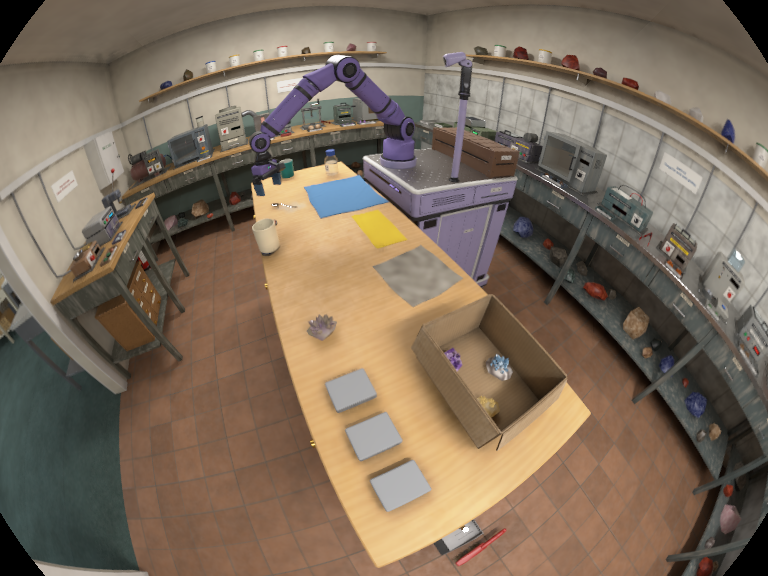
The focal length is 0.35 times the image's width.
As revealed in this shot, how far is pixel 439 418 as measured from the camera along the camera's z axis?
0.489m

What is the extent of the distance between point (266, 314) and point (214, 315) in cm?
46.0

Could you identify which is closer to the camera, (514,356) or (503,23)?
(514,356)

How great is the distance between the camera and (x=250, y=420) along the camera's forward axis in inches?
49.07

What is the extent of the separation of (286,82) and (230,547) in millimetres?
3923

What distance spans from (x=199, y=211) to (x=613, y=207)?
371.9cm

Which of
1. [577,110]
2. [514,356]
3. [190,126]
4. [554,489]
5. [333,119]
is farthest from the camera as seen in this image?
[333,119]

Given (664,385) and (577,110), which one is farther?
(577,110)

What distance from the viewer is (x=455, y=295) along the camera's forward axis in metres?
0.731

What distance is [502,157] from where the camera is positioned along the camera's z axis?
115.3 cm

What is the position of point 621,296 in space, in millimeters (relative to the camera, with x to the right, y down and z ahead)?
(1996, 71, 1629)

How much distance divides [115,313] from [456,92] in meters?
3.838

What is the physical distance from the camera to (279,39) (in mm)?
1854

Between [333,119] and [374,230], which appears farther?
[333,119]

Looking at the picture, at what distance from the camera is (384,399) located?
1.709 ft

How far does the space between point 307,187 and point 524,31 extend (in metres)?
2.482

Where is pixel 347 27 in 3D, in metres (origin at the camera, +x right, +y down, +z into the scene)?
(-0.422, -3.015, 2.036)

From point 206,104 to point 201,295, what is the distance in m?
2.103

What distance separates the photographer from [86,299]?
2.740 ft

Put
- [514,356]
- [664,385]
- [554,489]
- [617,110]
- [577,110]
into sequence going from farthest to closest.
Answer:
1. [577,110]
2. [617,110]
3. [664,385]
4. [554,489]
5. [514,356]

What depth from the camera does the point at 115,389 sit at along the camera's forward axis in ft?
3.793

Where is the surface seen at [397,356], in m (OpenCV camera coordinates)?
(0.031, 0.156, 0.595)

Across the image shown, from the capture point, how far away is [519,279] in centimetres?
207.6
